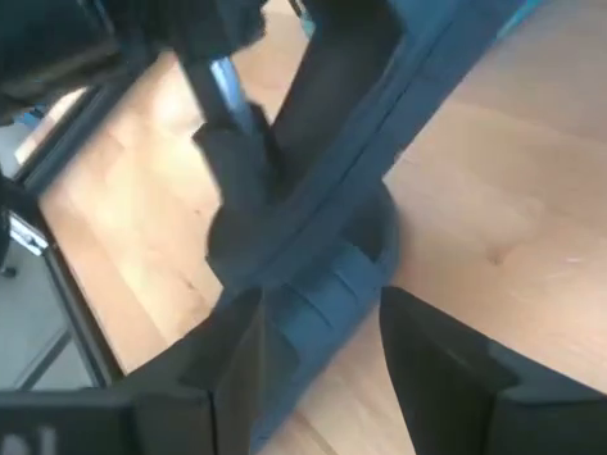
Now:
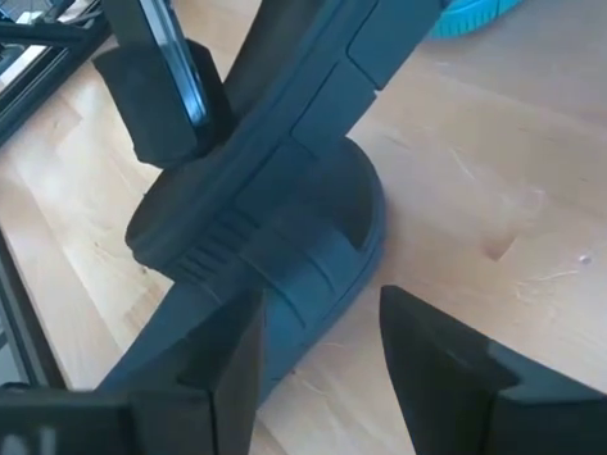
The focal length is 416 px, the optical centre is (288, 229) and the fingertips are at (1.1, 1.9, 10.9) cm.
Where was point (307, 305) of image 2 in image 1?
[334, 312]
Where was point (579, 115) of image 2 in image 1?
[575, 131]
